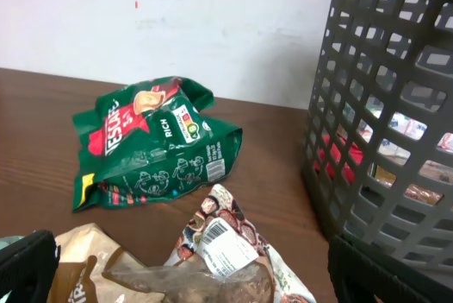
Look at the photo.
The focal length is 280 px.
Prompt: Is the gripper's horizontal pixel coordinate smaller or larger than the brown packet located at (93, 255)'s, when x is measured from the left edge of the camera image?
(1) smaller (2) larger
Response: (2) larger

Prompt: Would you be wrong to say the green pack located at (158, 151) is in neither the centre nor the right of the picture?
(1) yes (2) no
Response: (2) no

Prompt: Is the claim 'the green pack is not on the right side of the photo' correct?
(1) no (2) yes
Response: (2) yes

Prompt: Judging by the camera image, is 'the gripper is not to the left of the brown packet located at (93, 255)' true or false?
(1) false (2) true
Response: (2) true

Prompt: If you crop this photo a little at a time from the bottom edge, which of the brown packet located at (93, 255) or the green pack gets cut off first?
(1) the brown packet (2) the green pack
Response: (1) the brown packet

